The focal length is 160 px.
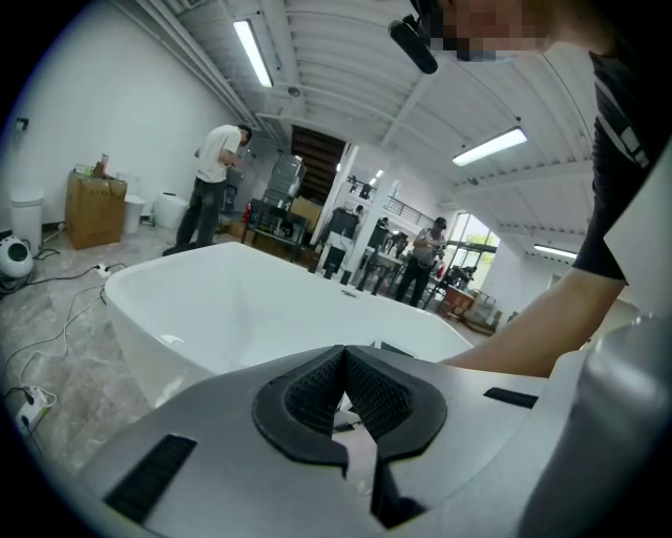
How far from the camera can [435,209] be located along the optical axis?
5.849 m

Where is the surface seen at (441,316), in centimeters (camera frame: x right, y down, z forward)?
(249.0, 123.6, 349.2)

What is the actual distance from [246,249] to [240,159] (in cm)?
447.5

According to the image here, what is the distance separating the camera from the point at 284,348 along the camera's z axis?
786mm

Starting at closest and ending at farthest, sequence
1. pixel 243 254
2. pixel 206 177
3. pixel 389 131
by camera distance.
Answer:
pixel 243 254, pixel 206 177, pixel 389 131

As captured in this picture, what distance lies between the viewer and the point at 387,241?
3.589 m

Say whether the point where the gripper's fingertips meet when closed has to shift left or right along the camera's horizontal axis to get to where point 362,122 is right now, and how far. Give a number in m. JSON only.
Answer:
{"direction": "right", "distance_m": 0.376}

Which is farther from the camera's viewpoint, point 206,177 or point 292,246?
point 292,246

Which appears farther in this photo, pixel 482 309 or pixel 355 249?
pixel 482 309

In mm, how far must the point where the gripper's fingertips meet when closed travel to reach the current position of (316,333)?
767

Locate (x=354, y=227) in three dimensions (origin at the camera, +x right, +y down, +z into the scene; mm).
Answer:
(271, -855, 3322)

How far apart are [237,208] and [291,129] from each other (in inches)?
107.93

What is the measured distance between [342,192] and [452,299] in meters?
4.029

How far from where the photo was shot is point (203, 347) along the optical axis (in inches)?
18.87

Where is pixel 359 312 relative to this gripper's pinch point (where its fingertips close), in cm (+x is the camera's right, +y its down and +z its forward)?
(8.9, 19.3, 73.0)

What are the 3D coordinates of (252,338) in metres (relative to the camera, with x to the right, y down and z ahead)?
(-0.496, 0.398, 0.771)

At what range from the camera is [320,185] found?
422.5 centimetres

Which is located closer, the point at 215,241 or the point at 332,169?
the point at 215,241

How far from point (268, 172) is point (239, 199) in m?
1.169

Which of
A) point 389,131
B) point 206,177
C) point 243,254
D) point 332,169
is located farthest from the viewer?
point 332,169

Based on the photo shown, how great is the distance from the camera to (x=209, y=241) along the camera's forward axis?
1.285 meters

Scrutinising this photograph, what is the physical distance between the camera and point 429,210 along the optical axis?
19.163ft

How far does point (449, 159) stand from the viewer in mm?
2229

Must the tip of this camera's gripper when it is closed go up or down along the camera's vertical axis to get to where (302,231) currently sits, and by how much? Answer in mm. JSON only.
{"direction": "up", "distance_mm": 658}

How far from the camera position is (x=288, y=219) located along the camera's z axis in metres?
2.473

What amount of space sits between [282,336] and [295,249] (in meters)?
2.020

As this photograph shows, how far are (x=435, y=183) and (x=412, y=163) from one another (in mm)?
684
